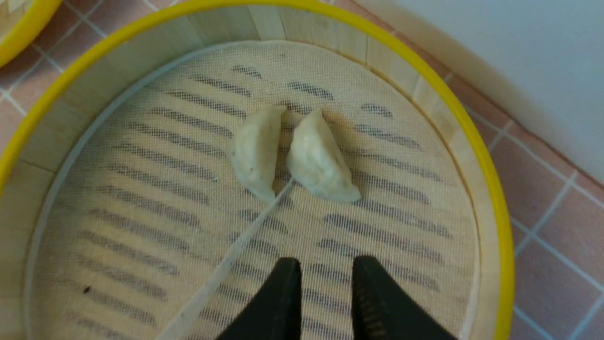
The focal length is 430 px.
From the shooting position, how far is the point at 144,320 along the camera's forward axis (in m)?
0.232

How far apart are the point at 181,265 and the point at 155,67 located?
122 millimetres

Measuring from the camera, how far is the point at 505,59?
0.240 m

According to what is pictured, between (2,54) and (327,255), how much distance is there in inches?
10.09

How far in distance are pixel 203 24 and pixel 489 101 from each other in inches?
7.26

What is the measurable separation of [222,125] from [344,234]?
0.320 feet

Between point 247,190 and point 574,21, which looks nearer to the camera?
point 574,21

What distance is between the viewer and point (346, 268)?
0.230m

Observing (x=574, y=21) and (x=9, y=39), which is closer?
(x=574, y=21)

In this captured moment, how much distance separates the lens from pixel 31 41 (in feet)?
1.064

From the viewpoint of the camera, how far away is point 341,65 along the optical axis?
0.843 feet

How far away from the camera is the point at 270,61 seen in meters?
0.262

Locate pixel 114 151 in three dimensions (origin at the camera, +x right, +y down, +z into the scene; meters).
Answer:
(-0.117, -0.016, 0.257)

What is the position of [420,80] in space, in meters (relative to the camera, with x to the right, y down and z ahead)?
(0.060, -0.054, 0.237)

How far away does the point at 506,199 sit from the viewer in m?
0.259

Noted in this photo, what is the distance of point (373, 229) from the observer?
0.768ft

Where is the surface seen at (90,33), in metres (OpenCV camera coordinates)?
(-0.165, -0.108, 0.322)

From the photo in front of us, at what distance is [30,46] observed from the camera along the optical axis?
32.3 cm

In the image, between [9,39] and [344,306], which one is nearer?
[344,306]

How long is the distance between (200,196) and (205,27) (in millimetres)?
100

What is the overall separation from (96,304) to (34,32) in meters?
0.191
